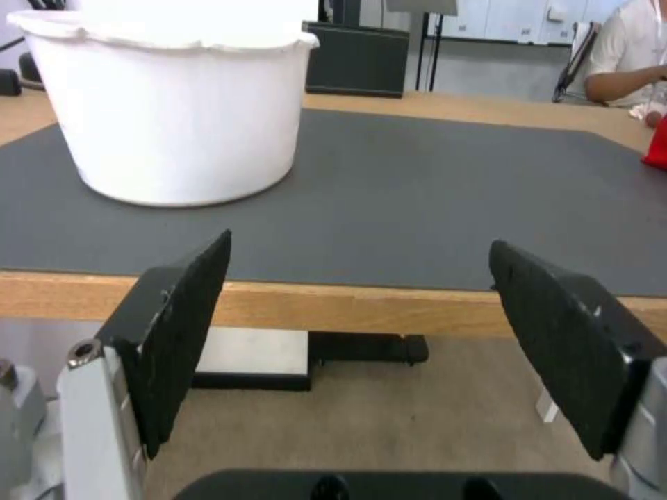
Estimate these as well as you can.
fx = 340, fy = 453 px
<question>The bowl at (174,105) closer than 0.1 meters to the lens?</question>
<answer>No</answer>
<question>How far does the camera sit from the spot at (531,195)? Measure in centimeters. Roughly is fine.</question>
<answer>About 36 centimeters</answer>
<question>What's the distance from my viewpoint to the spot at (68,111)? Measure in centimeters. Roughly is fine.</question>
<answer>About 25 centimeters</answer>
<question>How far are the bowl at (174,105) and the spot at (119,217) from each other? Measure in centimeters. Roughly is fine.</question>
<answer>About 9 centimeters</answer>
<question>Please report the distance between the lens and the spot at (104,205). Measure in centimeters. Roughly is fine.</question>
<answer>About 28 centimeters</answer>
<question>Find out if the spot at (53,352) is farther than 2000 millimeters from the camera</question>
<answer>No</answer>
